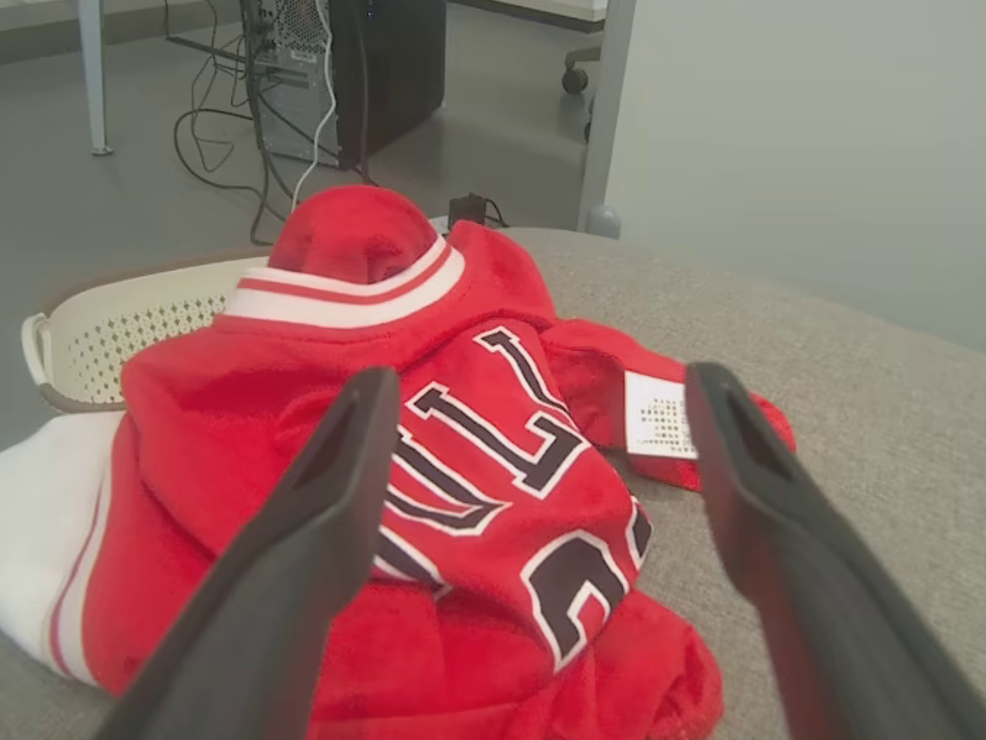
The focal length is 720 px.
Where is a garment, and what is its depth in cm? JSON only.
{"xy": [512, 670], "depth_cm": 16.3}
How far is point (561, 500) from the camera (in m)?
0.19
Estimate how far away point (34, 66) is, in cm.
181.2
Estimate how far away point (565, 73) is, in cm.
213.5
